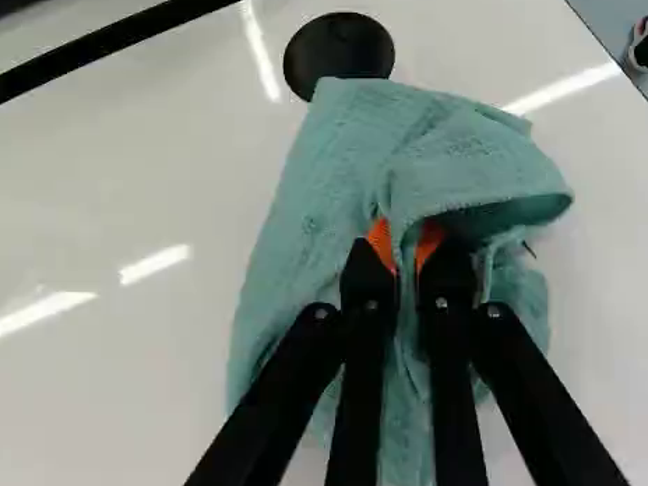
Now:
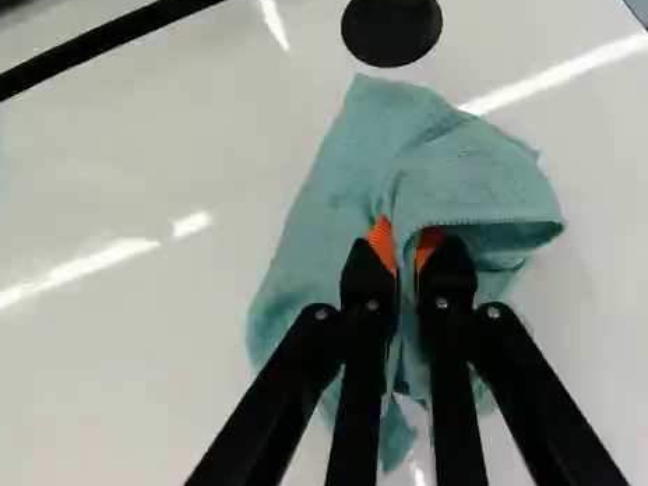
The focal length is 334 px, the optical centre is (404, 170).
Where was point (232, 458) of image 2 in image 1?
on the gripper
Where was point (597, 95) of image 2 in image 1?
[565, 137]
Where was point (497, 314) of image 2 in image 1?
on the gripper
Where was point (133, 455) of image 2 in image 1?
out of view
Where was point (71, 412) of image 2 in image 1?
out of view
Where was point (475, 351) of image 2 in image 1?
on the gripper
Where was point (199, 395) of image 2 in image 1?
out of view
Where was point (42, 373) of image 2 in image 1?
out of view
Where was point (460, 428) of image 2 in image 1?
on the gripper
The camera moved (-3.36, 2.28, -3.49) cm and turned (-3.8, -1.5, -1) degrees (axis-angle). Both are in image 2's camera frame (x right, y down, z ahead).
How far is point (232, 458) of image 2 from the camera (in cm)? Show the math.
Match in image 1: it moves with the camera, so can't triangulate
Estimated depth ~ 8.1 cm
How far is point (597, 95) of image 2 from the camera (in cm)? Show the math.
Match in image 1: (565, 137)
Lens distortion: small
Corrected for the turn = (565, 137) rotated by (3.8, 1.5, 1) degrees = (578, 117)
Parallax in y = 117 - 95 = 22 px
Pixels from centre = 117 - 170 = -53 px
Depth = (focal length * move down - pixels from centre * move ahead) / parallax = (334 * 2.28 - (-53) * (-3.49)) / 22 = (761.52 - 184.97) / 22 = 576.55 / 22 = 26.2 cm
